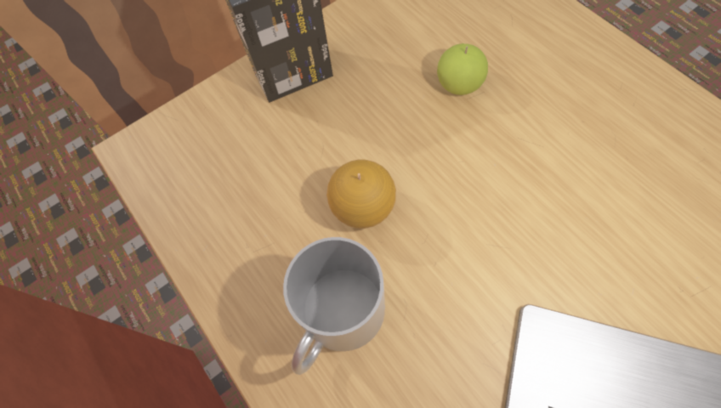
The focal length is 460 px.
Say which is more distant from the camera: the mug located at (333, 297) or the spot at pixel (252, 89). The spot at pixel (252, 89).
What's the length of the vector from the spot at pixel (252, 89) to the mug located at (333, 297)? 32 centimeters.
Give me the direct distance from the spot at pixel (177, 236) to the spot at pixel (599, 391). 49 centimeters.
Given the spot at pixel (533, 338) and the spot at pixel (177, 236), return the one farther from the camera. The spot at pixel (177, 236).
